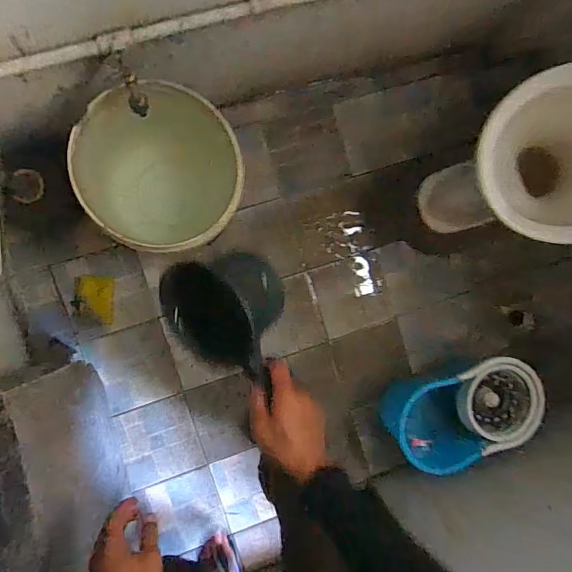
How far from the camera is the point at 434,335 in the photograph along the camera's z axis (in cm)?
123.2

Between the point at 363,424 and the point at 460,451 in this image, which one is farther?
the point at 363,424

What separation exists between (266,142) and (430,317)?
669 mm

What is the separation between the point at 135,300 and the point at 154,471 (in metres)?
0.45

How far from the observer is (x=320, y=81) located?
1.17 meters

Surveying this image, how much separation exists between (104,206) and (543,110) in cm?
98.8

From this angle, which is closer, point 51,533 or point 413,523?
point 51,533

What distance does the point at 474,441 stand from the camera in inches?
40.52

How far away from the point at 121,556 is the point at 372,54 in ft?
3.98

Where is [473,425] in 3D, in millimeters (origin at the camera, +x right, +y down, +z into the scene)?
(460, 343, 1034)

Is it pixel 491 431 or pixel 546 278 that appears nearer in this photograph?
pixel 491 431

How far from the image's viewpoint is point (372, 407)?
4.005 ft

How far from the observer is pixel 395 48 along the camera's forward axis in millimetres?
1151

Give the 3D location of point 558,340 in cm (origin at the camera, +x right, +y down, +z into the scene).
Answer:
(82.7, 16.8, 128.8)

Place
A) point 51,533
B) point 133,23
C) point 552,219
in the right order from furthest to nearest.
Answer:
point 552,219 → point 133,23 → point 51,533

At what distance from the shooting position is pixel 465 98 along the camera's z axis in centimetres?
121.5

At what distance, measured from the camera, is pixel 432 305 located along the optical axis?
4.197 ft

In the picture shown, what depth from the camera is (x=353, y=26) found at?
1096 mm

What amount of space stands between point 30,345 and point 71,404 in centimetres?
37.8

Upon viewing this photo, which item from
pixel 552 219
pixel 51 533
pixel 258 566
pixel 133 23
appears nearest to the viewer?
pixel 51 533

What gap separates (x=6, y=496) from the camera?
556 millimetres

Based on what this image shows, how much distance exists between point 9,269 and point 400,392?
41.87 inches

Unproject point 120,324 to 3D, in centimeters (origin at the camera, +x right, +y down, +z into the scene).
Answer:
(-40.8, 9.6, 106.6)
